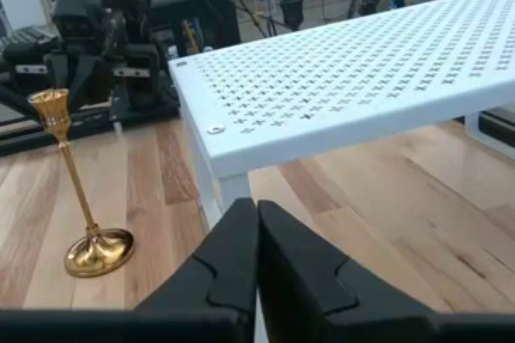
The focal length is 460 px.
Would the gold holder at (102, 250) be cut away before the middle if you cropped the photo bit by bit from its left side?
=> Yes.
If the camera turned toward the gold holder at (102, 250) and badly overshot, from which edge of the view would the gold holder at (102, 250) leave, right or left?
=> Right.
